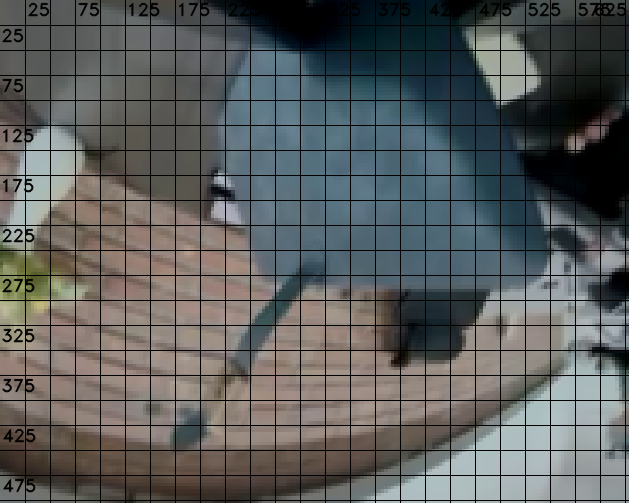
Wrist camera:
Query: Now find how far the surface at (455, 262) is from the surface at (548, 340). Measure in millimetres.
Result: It's about 3355 millimeters.
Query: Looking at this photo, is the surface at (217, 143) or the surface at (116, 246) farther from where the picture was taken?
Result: Looks like the surface at (116, 246).
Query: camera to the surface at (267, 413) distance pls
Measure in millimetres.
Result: Maybe 675 millimeters.
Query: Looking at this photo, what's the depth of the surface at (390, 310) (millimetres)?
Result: About 935 millimeters from the camera.
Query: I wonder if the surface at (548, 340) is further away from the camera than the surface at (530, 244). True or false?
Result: True.
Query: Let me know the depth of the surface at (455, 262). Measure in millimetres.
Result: About 80 millimeters from the camera.
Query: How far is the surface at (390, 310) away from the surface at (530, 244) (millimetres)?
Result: My estimate is 925 millimeters.
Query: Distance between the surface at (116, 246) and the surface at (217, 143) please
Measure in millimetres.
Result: 396 millimeters
